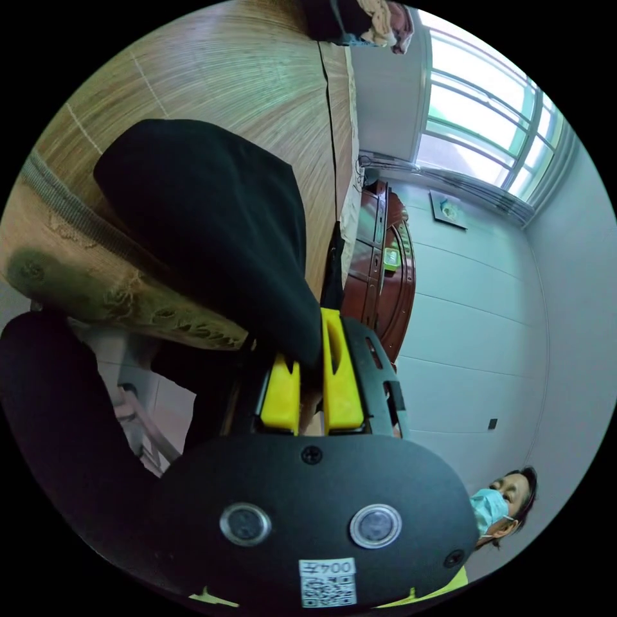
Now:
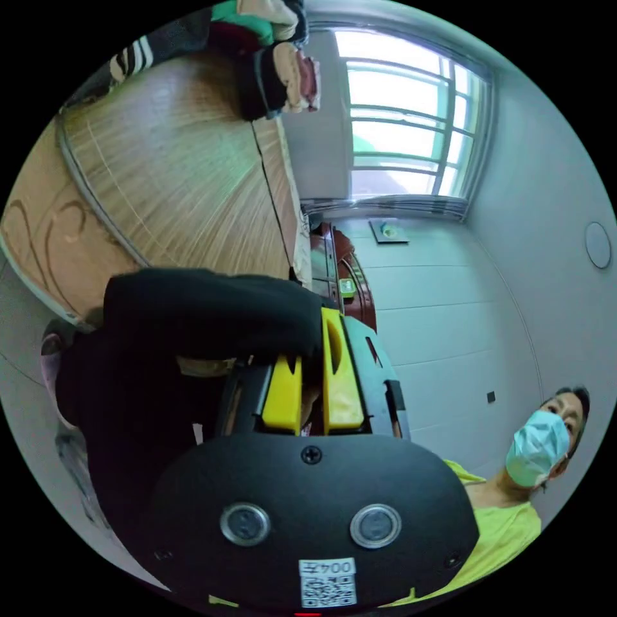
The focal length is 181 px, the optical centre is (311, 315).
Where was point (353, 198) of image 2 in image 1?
[418, 164]
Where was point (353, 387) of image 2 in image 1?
moved
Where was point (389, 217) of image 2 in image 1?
[452, 196]
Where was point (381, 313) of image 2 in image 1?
[419, 298]
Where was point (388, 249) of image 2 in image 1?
[443, 229]
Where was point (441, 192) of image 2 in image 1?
[510, 190]
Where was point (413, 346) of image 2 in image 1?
[442, 343]
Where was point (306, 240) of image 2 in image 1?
[358, 194]
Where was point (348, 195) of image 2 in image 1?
[412, 159]
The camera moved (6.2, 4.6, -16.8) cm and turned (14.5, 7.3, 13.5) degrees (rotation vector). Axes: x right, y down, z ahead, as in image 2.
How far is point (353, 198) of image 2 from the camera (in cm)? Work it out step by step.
Same point in image 1: (418, 164)
Lens distortion: too large to triangulate
Depth ≈ 251.7 cm
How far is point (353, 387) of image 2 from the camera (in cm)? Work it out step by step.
Same point in image 1: it moved, so can't triangulate
Depth ≈ 7.4 cm
